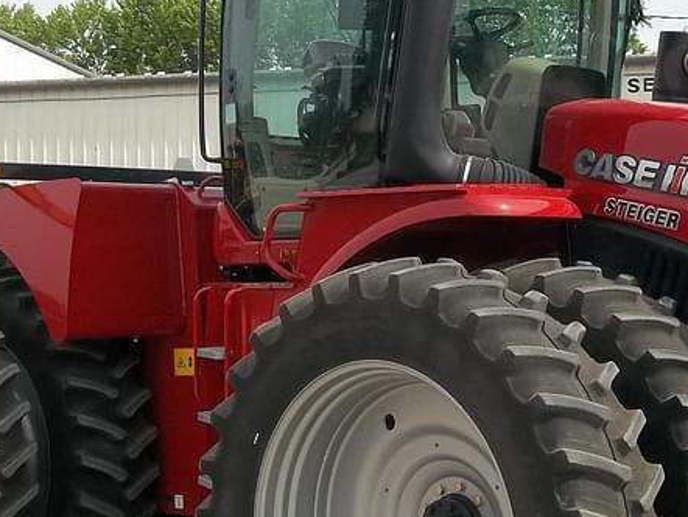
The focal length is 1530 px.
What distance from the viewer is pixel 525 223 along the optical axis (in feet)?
15.6

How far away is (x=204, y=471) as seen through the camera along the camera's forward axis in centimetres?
473

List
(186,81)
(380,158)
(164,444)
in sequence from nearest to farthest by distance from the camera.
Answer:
(380,158) < (164,444) < (186,81)

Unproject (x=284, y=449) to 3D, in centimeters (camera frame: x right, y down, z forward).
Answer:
(-18, 57, 461)

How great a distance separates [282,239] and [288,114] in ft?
1.48

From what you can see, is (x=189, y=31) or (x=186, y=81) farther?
(x=189, y=31)

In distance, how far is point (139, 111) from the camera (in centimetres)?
2103

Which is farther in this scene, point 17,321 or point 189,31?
point 189,31

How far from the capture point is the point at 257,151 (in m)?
5.74

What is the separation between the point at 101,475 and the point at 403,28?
7.29ft

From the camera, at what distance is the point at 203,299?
592cm

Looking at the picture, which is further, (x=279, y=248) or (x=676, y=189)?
(x=279, y=248)

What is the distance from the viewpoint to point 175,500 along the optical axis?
6098mm

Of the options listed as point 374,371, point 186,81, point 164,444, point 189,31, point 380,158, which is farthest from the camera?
point 189,31

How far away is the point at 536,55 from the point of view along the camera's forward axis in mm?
5155

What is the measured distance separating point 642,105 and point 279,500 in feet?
5.41

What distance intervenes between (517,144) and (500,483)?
127cm

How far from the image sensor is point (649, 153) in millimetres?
4532

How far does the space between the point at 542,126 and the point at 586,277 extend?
93cm

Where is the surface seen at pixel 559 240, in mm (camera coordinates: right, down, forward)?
(688, -58, 4847)

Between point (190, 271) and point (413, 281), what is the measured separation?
209cm

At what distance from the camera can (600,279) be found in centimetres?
428

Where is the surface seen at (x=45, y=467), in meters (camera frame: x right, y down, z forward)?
(-1.13, 0.80, 5.96)
